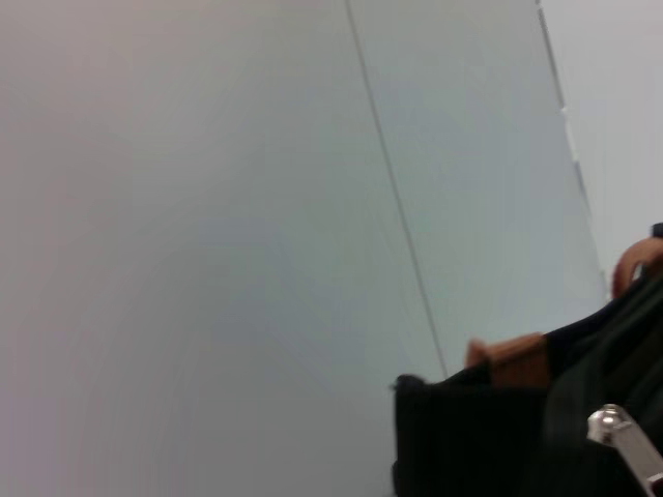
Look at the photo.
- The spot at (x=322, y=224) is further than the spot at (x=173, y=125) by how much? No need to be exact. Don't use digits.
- Nine centimetres.
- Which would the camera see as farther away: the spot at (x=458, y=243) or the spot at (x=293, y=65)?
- The spot at (x=458, y=243).
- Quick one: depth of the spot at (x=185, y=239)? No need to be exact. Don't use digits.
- Forty-seven centimetres.
